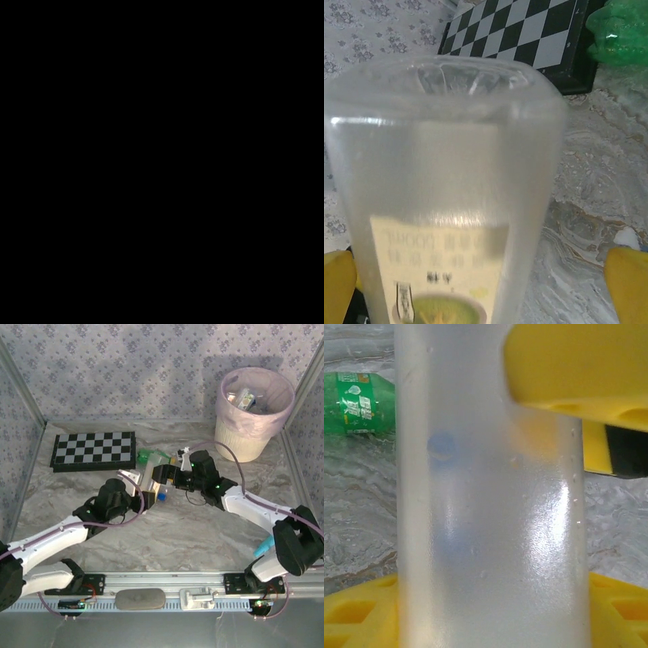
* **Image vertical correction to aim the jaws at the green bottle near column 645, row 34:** up
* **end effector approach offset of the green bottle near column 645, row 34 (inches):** 6.2
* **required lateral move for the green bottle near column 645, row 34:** right
